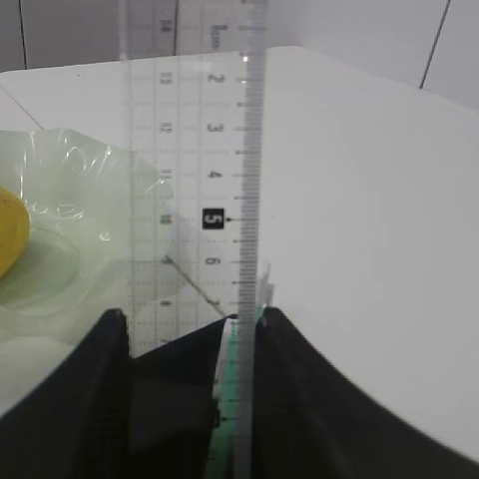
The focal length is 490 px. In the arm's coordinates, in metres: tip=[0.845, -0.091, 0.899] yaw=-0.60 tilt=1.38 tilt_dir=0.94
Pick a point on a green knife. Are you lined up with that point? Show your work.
Green knife: pixel (224, 399)
Going straight down, the gripper lands at: (187, 332)
Gap right in the picture ~ 0.012 m
Gap up in the picture ~ -0.007 m
Picture right, in the arm's axes = (cos(yaw), sin(yaw)) = (cos(-0.60), sin(-0.60)) = (0.825, -0.565)
Picture up, in the arm's axes = (-sin(yaw), cos(yaw)) = (0.565, 0.825)
Move = gap right * picture right + gap up * picture up = 0.012 * (0.825, -0.565) + (-0.007) * (0.565, 0.825) = (0.006, -0.013) m
Target = tip + move = (0.845, -0.091) + (0.006, -0.013) = (0.851, -0.104) m
Distance to move = sqrt(0.006**2 + (-0.013)**2) = 0.014 m
Lined up (within 0.02 m)? 0.014 < 0.02, so yes
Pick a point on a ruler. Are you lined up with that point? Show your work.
Ruler: pixel (193, 169)
Going straight down, the gripper lands at: (187, 332)
Gap right in the picture ~ -0.003 m
Gap up in the picture ~ 0.017 m
Picture right, in the arm's axes = (cos(yaw), sin(yaw)) = (cos(-0.60), sin(-0.60)) = (0.825, -0.565)
Picture up, in the arm's axes = (-sin(yaw), cos(yaw)) = (0.565, 0.825)
Move = gap right * picture right + gap up * picture up = -0.003 * (0.825, -0.565) + 0.017 * (0.565, 0.825) = (0.007, 0.016) m
Target = tip + move = (0.845, -0.091) + (0.007, 0.016) = (0.852, -0.075) m
Distance to move = sqrt(0.007**2 + 0.016**2) = 0.017 m
Lined up (within 0.02 m)? 0.017 < 0.02, so yes
